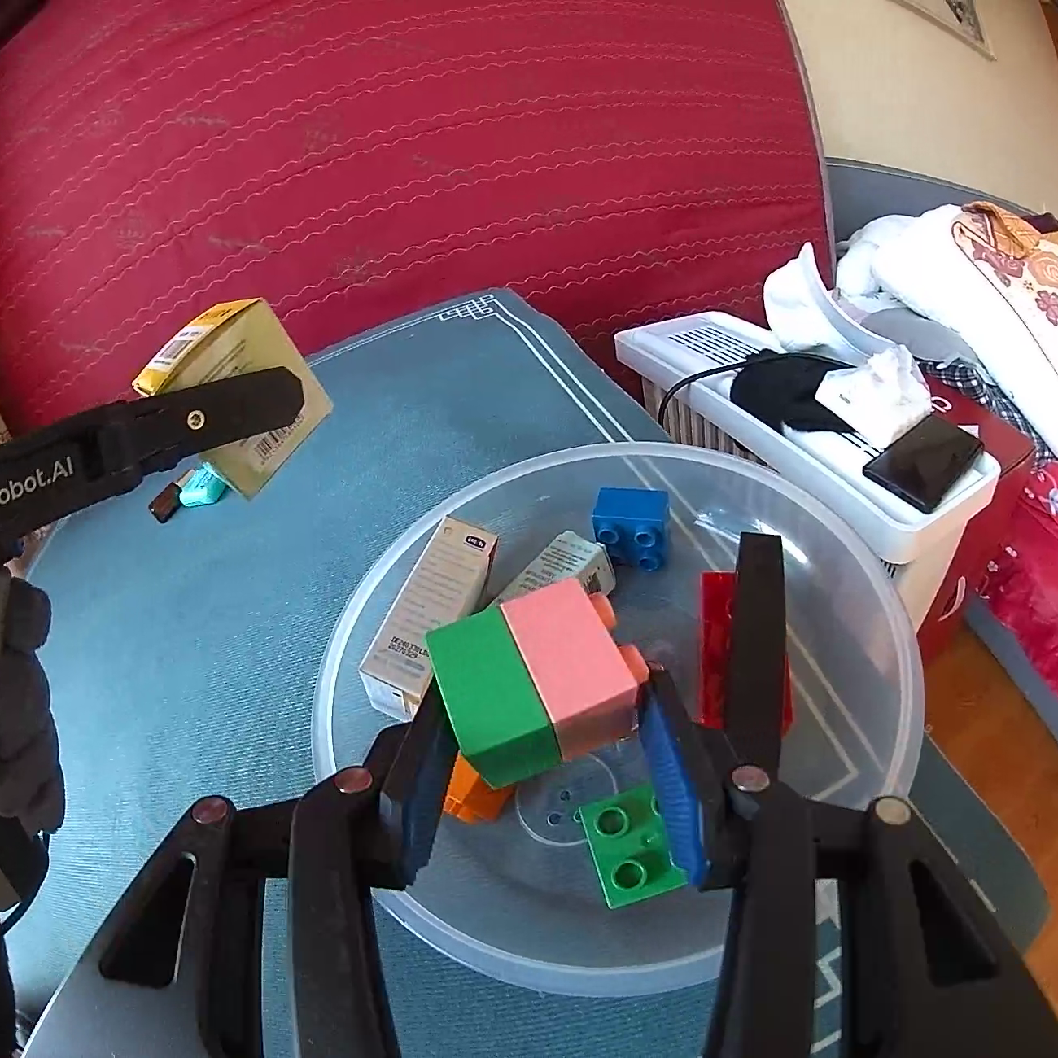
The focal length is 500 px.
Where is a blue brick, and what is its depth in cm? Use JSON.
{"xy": [632, 525], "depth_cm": 21.1}
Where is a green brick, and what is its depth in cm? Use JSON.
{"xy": [628, 851], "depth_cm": 11.5}
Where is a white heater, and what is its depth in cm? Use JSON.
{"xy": [794, 456], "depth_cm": 42.9}
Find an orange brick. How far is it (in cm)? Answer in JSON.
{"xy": [474, 794], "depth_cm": 14.8}
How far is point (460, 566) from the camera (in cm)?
18.9
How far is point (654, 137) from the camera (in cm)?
59.6
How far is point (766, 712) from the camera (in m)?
0.124
